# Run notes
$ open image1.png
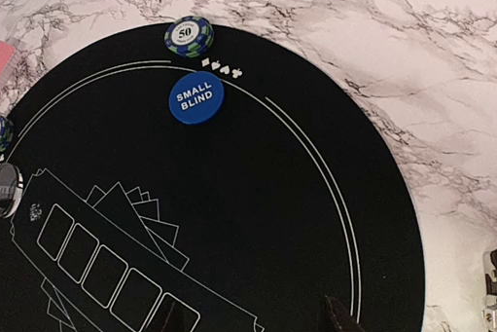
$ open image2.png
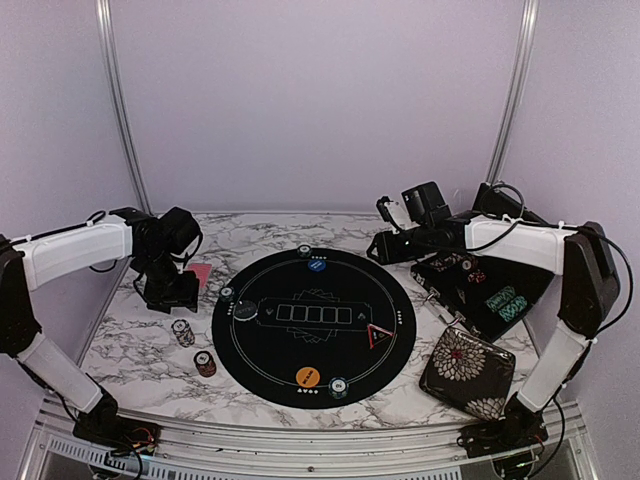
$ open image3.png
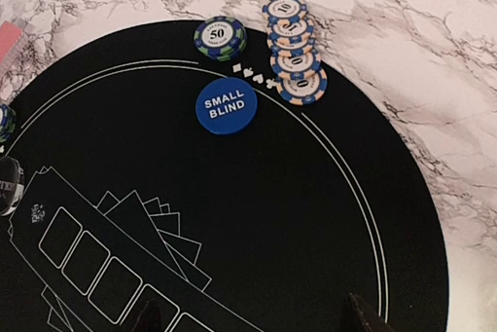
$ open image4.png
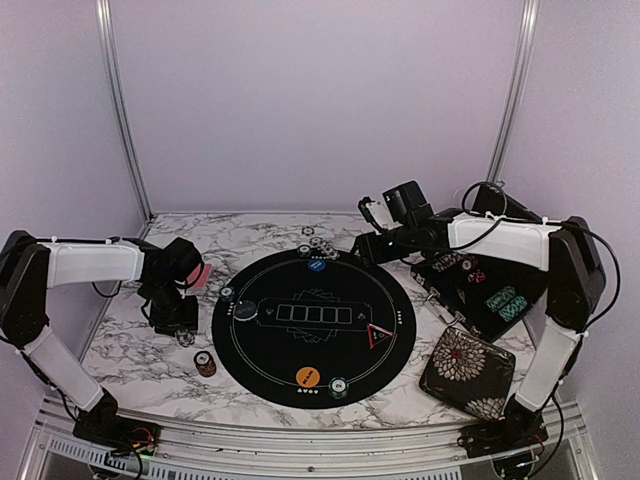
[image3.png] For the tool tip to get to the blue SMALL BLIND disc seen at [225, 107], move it 2 cm to the left, 0 cm up and 18 cm forward.
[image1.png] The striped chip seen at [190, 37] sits 28 cm from the camera.
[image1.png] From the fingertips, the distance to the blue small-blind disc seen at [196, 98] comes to 21 cm.
